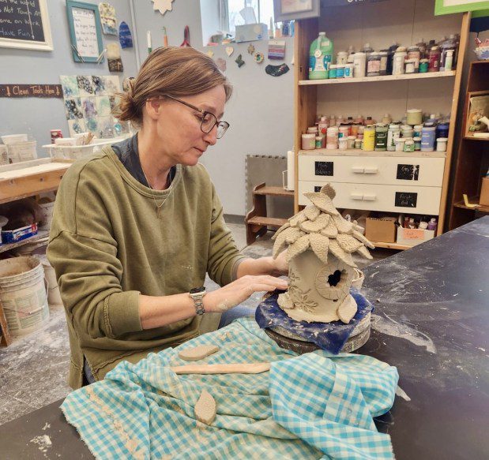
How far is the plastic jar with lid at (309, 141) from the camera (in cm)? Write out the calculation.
Endpoints: (308, 133), (308, 150)
Real span: about 12.9 cm
Apparent span = 150 - 133 = 17 px
Focal length: about 410 px
Distance = focal length * real span / apparent span = 410 * 12.9 / 17 = 311.1 cm
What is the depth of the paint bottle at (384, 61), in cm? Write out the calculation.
Endpoints: (384, 50), (383, 75)
Real span: about 16.5 cm
Apparent span = sqrt((384 - 383)^2 + (75 - 50)^2) = 25 px
Distance = focal length * real span / apparent span = 410 * 16.5 / 25 = 270.6 cm
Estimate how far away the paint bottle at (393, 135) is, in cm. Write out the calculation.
Endpoints: (394, 123), (392, 151)
Real span: about 19.3 cm
Apparent span = sqrt((394 - 392)^2 + (151 - 123)^2) = 28 px
Distance = focal length * real span / apparent span = 410 * 19.3 / 28 = 282.6 cm
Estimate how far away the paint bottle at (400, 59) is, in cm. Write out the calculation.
Endpoints: (401, 46), (397, 75)
Real span: about 19.7 cm
Apparent span = sqrt((401 - 397)^2 + (75 - 46)^2) = 29 px
Distance = focal length * real span / apparent span = 410 * 19.7 / 29 = 278.5 cm
